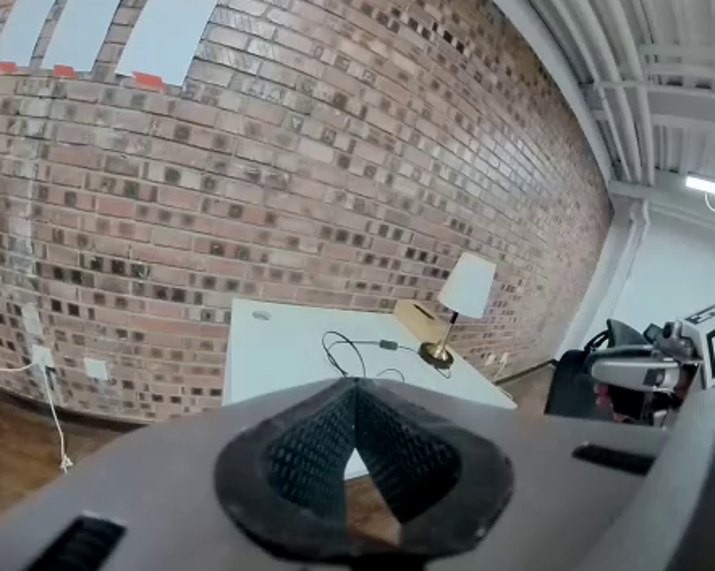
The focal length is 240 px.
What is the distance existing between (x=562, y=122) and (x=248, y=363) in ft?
7.21

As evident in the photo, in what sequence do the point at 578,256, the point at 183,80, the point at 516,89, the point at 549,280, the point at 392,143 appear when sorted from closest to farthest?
the point at 183,80 < the point at 392,143 < the point at 516,89 < the point at 549,280 < the point at 578,256

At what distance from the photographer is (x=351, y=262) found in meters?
0.91

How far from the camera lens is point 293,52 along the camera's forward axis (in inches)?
20.35

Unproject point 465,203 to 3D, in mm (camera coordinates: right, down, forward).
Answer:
(502, -375, 1040)

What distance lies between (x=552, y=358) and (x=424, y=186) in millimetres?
3769

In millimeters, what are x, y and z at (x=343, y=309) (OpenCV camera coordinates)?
(-55, 99, 986)

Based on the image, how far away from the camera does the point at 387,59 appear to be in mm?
629

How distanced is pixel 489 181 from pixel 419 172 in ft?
1.50

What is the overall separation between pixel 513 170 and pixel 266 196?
125.8 centimetres

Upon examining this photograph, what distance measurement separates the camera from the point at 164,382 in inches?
30.28

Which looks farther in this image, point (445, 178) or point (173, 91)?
point (445, 178)

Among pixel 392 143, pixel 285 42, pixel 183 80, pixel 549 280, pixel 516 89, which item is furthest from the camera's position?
pixel 549 280

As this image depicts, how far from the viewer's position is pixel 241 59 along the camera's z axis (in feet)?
1.55

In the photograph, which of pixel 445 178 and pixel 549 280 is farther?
pixel 549 280

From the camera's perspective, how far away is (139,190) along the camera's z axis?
20.07 inches

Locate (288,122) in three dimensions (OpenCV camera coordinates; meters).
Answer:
(-0.203, -0.480, 0.611)

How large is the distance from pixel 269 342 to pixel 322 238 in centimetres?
38.4

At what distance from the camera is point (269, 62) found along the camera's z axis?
19.94 inches

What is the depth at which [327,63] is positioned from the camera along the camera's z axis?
1.873ft

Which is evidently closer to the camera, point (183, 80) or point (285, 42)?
point (183, 80)

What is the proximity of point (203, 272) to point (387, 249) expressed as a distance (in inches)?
26.37

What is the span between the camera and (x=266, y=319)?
725 millimetres
